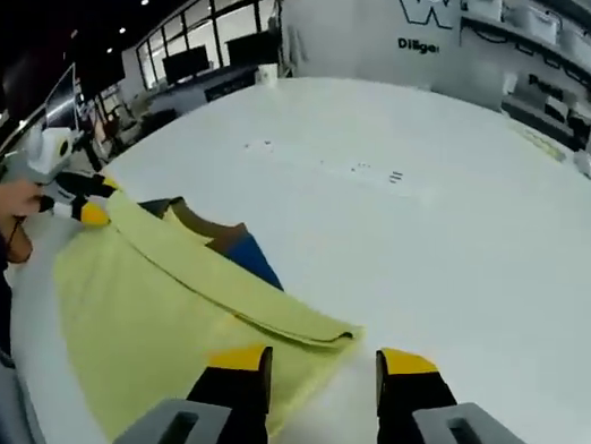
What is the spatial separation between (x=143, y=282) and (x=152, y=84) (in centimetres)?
588.5

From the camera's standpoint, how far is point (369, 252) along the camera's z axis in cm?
18.6

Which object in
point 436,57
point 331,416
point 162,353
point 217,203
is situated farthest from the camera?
point 436,57

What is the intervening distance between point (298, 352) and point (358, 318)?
46 millimetres

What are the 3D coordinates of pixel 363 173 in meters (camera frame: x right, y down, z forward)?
(0.079, -0.057, 0.269)

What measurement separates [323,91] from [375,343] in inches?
26.89

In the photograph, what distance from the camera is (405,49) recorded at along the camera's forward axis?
5.534 ft

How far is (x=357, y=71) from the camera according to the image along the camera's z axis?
209.1 cm

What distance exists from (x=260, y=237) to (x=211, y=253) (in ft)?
0.155

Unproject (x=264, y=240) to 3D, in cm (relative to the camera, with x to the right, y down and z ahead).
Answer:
(-2.7, 1.6, 21.0)

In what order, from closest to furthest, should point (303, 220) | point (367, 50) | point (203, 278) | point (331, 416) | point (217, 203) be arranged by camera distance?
point (331, 416) < point (203, 278) < point (303, 220) < point (217, 203) < point (367, 50)

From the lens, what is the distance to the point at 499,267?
14.8cm

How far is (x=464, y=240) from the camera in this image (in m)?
0.176

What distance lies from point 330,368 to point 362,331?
3.2 centimetres

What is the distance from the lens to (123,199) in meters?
0.299

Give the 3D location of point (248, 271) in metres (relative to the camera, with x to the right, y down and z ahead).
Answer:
(-0.037, 0.038, 0.182)

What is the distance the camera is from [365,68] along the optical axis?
2.025 meters

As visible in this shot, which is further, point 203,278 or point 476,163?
point 476,163

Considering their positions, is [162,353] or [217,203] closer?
[162,353]

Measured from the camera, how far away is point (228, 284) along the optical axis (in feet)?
0.572

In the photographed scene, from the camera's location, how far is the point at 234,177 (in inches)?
11.99

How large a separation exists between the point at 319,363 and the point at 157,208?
10.21 inches

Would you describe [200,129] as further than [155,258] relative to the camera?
Yes
